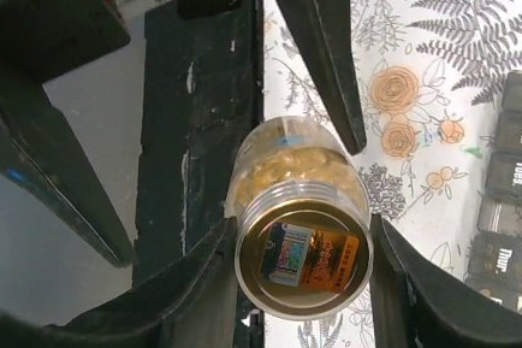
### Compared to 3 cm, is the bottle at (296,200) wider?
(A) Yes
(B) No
A

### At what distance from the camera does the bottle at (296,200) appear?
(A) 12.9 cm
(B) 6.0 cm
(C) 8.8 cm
A

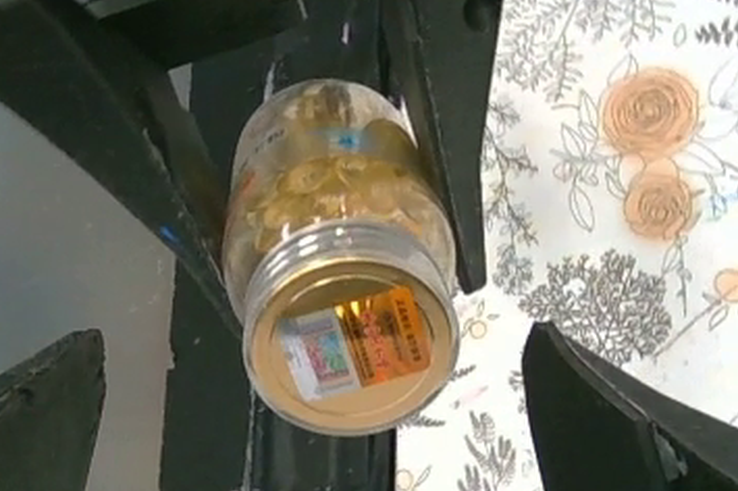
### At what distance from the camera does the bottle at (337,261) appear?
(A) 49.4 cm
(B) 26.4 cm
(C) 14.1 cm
C

